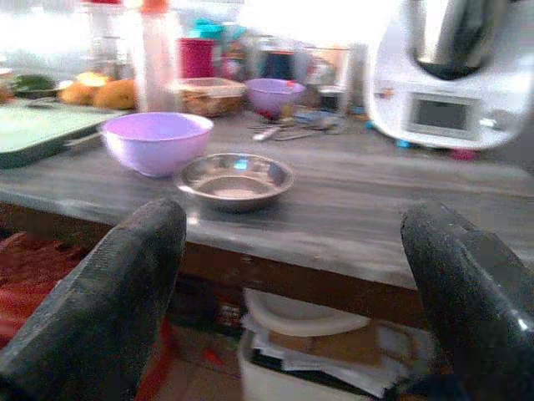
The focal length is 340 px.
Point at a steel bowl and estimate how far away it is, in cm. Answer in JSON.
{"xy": [235, 177], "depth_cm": 41.7}
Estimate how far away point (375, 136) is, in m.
0.61
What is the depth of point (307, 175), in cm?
44.3
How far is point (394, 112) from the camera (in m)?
0.65
